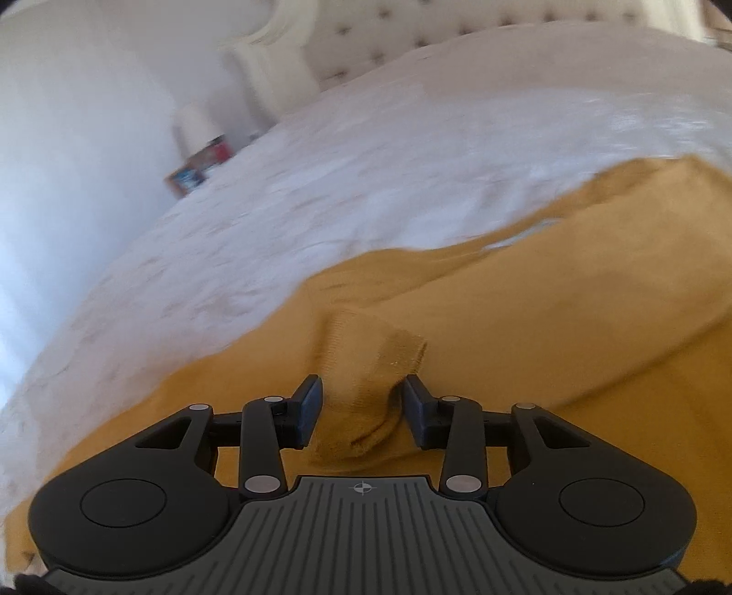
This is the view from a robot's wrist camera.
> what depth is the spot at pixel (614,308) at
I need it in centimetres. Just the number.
12.2
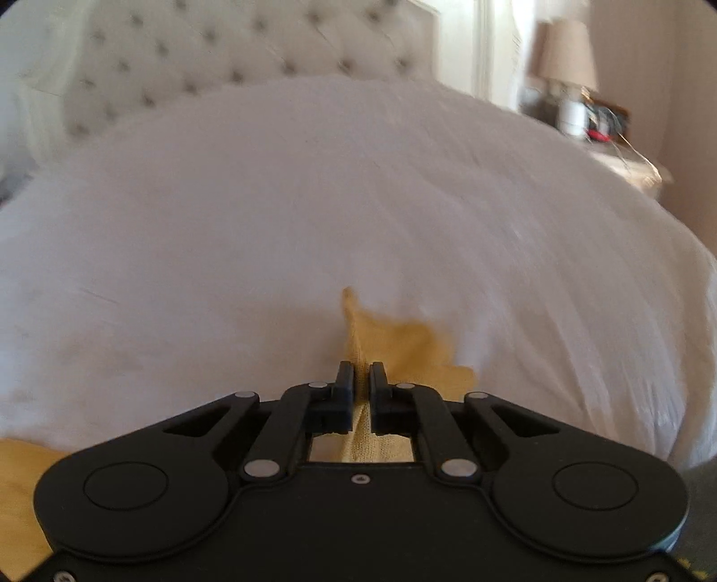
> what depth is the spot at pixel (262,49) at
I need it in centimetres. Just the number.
75.6
